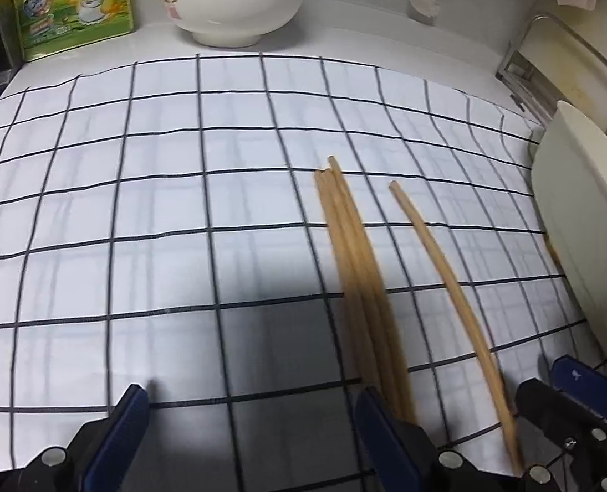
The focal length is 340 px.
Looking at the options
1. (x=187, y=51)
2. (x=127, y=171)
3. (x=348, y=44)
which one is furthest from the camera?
(x=348, y=44)

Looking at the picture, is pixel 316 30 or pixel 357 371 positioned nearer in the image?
pixel 357 371

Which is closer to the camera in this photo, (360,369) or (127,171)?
(360,369)

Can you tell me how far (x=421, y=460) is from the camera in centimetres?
7.1

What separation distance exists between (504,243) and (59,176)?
28.5 centimetres

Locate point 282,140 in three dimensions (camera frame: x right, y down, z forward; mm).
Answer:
(-11, -66, 203)

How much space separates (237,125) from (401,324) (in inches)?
5.87

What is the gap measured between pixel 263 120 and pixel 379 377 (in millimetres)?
166

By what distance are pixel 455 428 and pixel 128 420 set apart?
0.138 m

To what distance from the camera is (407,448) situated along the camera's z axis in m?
0.076

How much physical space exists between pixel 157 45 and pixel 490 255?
1.089 ft

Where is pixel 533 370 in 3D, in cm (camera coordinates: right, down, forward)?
(14.1, 6.5, 15.9)

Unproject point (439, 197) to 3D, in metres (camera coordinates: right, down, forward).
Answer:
(0.090, -0.034, 0.212)

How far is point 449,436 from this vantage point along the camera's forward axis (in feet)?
0.417

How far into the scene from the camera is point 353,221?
0.176 m

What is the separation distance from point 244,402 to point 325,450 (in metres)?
0.038

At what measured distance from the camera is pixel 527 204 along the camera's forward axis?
24.8 cm

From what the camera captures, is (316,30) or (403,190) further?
(316,30)

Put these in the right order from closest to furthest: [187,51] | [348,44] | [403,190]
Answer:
[403,190]
[187,51]
[348,44]

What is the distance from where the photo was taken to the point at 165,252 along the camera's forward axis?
14.4 centimetres

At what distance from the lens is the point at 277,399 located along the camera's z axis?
0.121 metres

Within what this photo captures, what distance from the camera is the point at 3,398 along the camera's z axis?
0.088 metres

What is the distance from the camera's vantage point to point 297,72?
23.7 centimetres
